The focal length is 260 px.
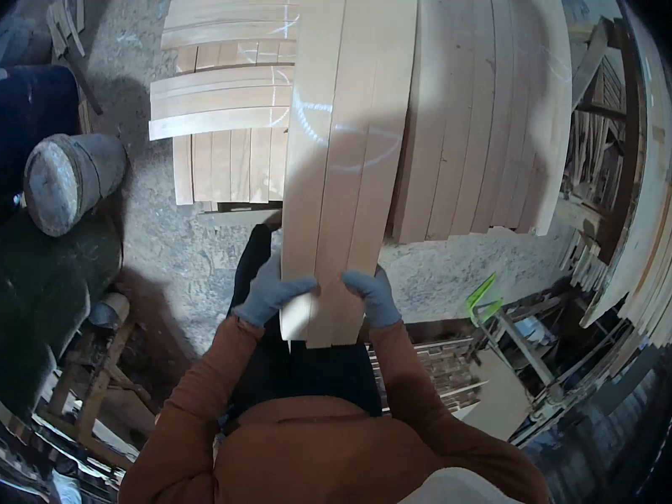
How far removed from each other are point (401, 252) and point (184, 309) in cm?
113.0

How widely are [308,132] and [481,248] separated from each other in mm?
1356

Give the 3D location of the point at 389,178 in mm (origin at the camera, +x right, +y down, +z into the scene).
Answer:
(68, -92, 311)

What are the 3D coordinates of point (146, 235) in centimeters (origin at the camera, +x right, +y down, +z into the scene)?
(-83.2, -7.5, 91.1)

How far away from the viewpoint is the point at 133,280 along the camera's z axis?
3.252 feet

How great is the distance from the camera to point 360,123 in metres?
0.270

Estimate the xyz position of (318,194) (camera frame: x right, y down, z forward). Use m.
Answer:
(-0.020, -0.068, 0.303)

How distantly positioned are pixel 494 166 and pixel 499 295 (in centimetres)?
152.3

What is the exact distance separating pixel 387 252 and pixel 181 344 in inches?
51.74

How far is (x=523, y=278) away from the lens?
5.100 feet

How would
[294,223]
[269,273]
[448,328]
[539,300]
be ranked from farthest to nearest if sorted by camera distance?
1. [539,300]
2. [448,328]
3. [269,273]
4. [294,223]

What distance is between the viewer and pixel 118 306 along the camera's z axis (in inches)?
37.41

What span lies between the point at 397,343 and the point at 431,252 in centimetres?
95.8

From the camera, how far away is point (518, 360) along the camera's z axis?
6.725 feet

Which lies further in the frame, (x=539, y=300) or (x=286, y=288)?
(x=539, y=300)

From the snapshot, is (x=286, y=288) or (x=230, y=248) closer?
(x=286, y=288)

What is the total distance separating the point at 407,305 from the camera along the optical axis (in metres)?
1.399

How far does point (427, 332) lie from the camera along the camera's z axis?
151.4cm

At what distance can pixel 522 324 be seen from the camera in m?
1.559

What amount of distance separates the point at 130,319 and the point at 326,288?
1.308 meters

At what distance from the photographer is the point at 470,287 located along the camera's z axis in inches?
56.63

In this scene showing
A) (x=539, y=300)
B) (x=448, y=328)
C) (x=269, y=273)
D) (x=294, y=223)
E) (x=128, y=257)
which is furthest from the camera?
(x=539, y=300)

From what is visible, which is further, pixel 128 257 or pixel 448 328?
pixel 448 328
